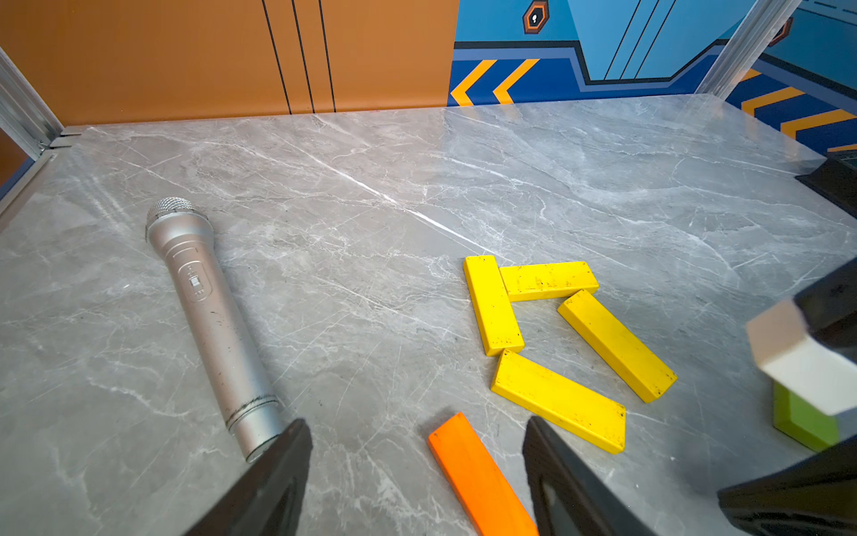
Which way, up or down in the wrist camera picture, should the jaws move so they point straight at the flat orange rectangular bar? down
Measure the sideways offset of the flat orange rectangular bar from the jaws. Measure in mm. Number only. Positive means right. +39
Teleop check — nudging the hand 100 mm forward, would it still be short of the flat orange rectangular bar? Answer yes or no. No
